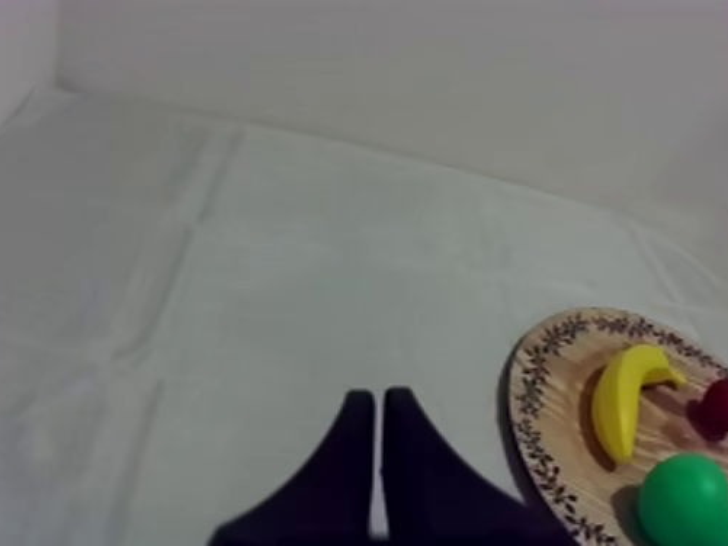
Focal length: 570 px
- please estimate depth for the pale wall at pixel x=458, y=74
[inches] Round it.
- Somewhere near 25in.
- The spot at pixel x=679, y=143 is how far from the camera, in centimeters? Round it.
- Somewhere near 69cm.
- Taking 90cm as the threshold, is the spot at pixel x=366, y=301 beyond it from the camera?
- no
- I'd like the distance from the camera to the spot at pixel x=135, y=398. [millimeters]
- It's 313mm away.
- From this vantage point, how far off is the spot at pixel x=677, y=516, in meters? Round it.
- 0.28m, roughly.
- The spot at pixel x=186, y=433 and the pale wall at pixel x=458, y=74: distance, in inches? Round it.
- That's roughly 20in.
